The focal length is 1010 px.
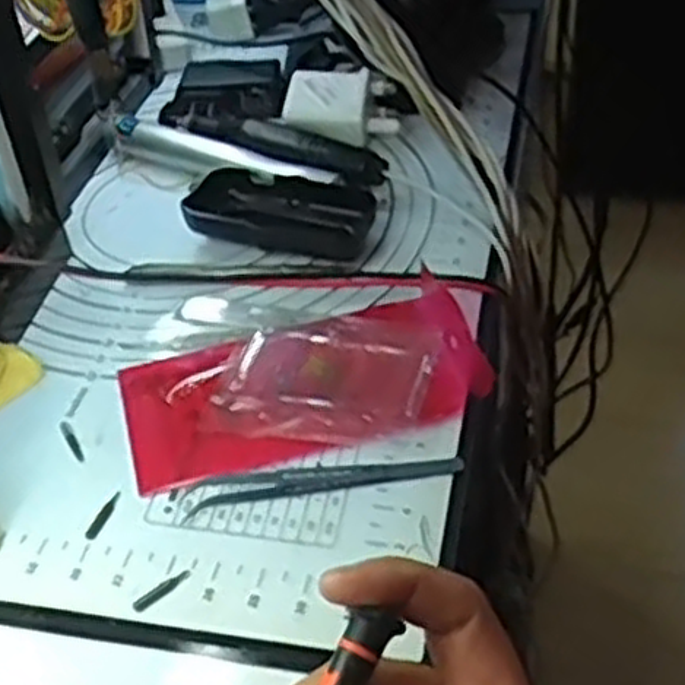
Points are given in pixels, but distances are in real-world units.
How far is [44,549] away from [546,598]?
2.912ft

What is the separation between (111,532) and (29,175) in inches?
9.57

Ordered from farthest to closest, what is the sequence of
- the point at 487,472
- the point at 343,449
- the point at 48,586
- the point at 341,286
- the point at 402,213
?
the point at 487,472, the point at 402,213, the point at 341,286, the point at 343,449, the point at 48,586

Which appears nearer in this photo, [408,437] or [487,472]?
[408,437]

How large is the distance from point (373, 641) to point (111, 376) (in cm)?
27.5

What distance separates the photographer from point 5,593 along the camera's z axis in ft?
1.381

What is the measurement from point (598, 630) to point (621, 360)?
61.8 cm

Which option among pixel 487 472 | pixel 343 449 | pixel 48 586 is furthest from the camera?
pixel 487 472

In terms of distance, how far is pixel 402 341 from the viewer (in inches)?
19.74

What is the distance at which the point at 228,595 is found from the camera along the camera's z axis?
1.358 feet

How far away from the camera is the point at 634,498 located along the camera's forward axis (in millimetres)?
1358

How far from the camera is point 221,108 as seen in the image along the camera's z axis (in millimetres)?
678

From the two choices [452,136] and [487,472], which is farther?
[487,472]

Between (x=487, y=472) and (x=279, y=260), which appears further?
(x=487, y=472)

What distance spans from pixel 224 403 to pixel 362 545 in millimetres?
104

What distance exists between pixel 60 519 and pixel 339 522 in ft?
0.410

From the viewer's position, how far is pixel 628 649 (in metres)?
1.193

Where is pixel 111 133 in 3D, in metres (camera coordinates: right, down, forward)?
(-0.150, -0.136, 0.664)

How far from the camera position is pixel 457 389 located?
489mm

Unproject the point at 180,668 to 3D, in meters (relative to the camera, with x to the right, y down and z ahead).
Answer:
(-0.063, 0.127, 0.389)

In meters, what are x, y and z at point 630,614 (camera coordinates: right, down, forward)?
(0.356, 0.336, 1.235)

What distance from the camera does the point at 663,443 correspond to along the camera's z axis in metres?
1.436

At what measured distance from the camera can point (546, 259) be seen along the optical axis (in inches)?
36.08
